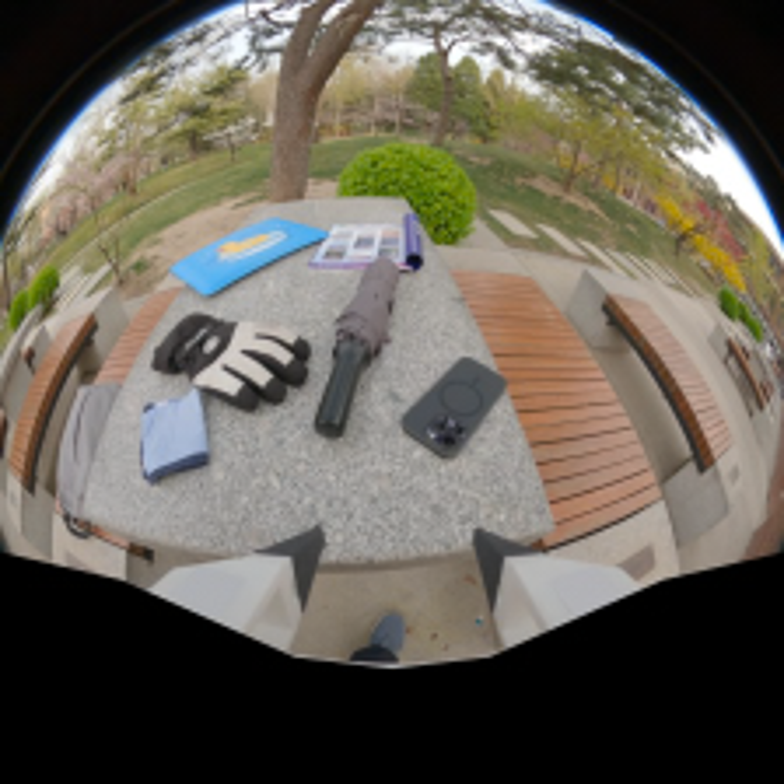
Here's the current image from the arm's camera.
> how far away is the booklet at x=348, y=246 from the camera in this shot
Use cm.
62.2 cm
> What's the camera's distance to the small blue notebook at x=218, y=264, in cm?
53.7 cm
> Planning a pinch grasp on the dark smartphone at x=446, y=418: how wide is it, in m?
0.066 m
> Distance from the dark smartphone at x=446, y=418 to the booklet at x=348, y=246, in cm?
48.5 cm
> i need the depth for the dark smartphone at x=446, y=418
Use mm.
332 mm
